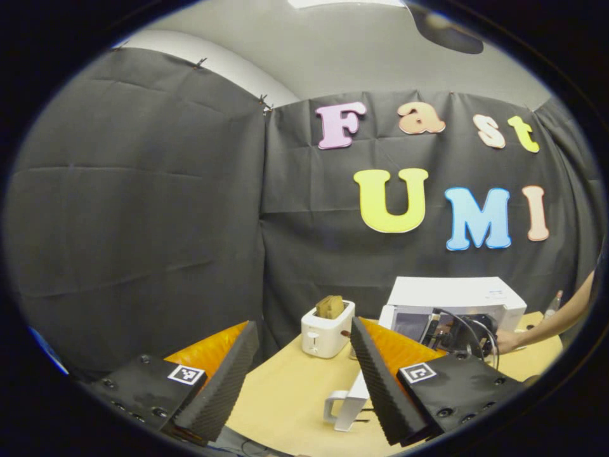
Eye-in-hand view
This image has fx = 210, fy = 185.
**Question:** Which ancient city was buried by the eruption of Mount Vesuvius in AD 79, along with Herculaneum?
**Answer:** Pompeii

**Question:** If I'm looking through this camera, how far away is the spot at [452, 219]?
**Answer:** 744mm

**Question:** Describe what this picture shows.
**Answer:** A fisheye view past two gripper jaws shows a table with white appliances and a person's arm reaching in, in front of black curtains decorated with colourful letters.

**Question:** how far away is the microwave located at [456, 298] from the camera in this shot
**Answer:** 427mm

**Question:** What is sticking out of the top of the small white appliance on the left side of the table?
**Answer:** Brown bread-like slices

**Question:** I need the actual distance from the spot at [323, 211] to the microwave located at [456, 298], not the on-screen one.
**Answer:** 714mm

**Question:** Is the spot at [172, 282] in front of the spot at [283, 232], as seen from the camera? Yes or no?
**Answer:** Yes

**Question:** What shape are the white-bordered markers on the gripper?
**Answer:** Square

